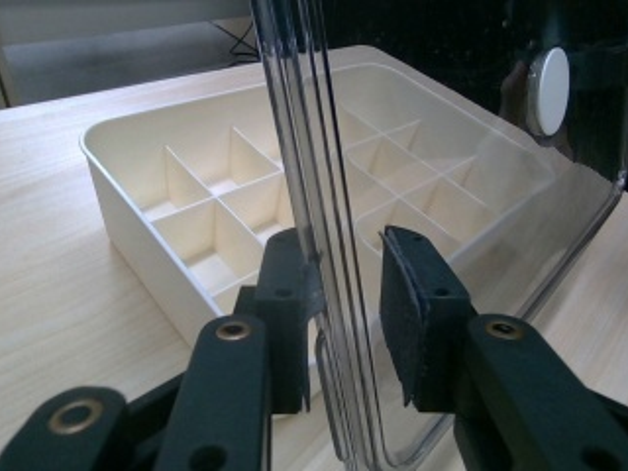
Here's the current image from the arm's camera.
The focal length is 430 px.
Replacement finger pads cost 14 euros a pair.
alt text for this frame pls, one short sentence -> A robot gripper with a clear plastic lid between its jaws, in front of a cream divided box on a table.
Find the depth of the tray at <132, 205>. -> I'd say 21.2 cm.
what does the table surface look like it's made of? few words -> Light wood or wood-effect laminate
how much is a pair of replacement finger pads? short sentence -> A pair of finger pads costs 14 euros.
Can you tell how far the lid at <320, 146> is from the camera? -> Around 7.8 cm.
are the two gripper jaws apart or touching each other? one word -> Apart
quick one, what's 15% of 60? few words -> It's 9
